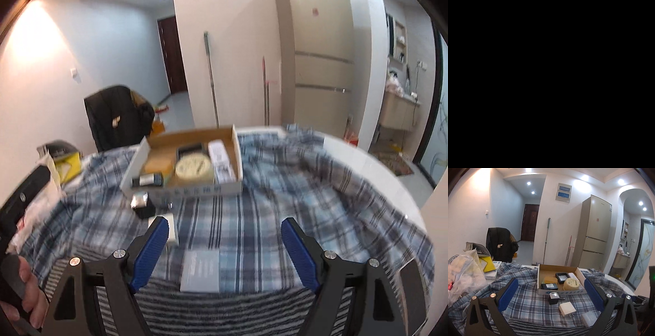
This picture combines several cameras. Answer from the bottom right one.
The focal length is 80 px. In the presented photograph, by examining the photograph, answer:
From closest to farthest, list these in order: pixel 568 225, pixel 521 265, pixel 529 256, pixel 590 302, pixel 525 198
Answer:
pixel 590 302
pixel 521 265
pixel 568 225
pixel 529 256
pixel 525 198

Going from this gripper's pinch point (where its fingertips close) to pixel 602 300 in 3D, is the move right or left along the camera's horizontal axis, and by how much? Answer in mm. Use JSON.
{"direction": "right", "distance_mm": 51}

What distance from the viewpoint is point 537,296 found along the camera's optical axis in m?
0.281

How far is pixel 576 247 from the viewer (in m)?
1.662

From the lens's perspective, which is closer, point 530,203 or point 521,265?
point 521,265

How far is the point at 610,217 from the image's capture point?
1096mm

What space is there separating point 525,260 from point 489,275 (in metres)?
1.905

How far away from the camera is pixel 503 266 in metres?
0.369

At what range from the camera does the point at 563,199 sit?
1.422 metres

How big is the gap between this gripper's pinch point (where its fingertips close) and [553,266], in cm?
32.1

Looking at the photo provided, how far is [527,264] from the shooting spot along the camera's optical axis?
1.960m

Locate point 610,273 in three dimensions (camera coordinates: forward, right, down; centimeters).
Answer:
(205.1, 196.8, 60.6)

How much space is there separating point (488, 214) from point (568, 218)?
1.938 m

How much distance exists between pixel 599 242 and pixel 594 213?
555 mm

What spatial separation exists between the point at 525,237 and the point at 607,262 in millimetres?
3998

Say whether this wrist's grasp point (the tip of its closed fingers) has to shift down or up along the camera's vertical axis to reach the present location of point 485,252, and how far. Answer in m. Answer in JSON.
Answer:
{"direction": "up", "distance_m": 0.054}

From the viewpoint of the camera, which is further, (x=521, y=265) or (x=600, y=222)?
(x=600, y=222)

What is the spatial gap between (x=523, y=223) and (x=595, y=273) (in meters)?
4.346

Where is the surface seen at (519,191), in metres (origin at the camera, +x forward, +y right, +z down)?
(2.375, -1.354, -2.712)

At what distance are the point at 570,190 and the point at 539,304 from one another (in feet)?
6.668

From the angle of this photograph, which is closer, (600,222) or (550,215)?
(600,222)

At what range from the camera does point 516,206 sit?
2.746m

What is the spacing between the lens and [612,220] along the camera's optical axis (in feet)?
4.283

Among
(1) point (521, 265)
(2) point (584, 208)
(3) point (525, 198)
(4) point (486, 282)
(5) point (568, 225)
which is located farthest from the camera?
(3) point (525, 198)

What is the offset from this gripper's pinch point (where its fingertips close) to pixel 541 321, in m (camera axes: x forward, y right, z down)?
(0.047, -0.031, 0.167)

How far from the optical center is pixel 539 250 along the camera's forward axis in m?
1.802

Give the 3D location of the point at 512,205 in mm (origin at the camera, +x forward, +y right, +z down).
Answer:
(2373, -1503, -1904)
